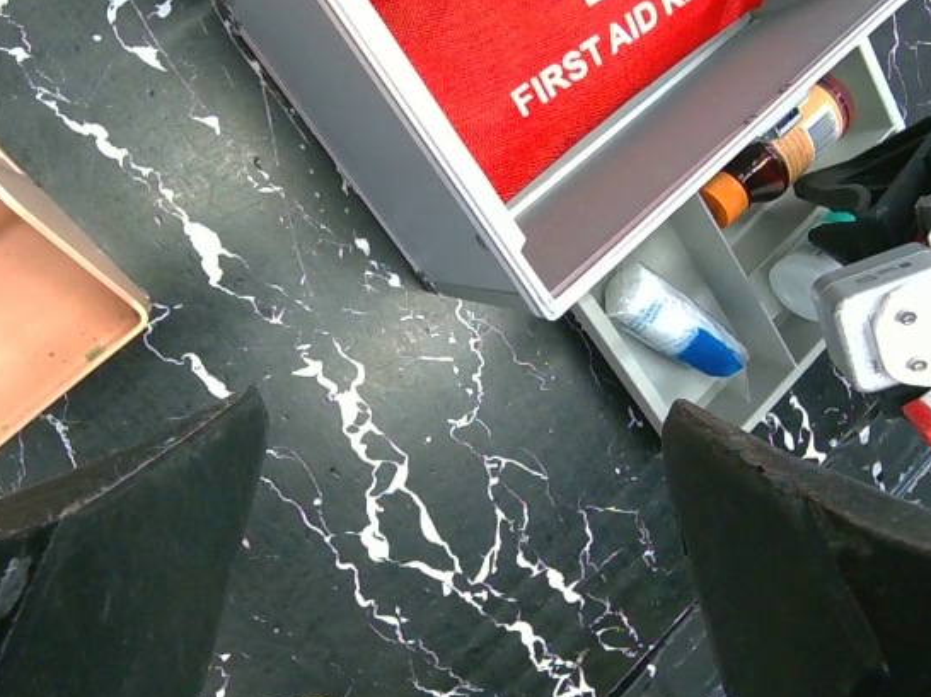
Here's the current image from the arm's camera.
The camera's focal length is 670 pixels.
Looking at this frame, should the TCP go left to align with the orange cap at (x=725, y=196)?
no
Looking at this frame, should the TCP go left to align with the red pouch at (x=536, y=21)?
no
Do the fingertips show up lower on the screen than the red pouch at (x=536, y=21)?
yes
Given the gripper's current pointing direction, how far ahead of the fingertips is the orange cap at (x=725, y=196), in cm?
roughly 19.6 cm
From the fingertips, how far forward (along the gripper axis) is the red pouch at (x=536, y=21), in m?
roughly 0.212 m
